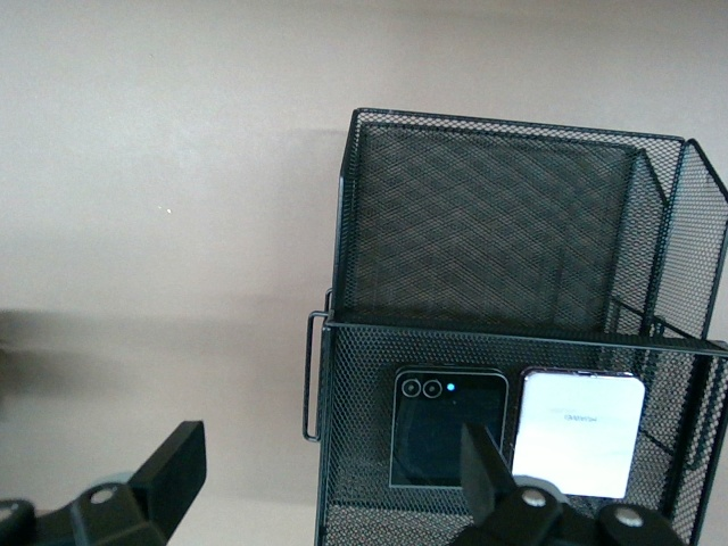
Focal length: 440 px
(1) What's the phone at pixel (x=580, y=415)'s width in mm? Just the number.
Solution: 74
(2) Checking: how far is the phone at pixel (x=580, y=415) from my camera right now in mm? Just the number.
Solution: 276
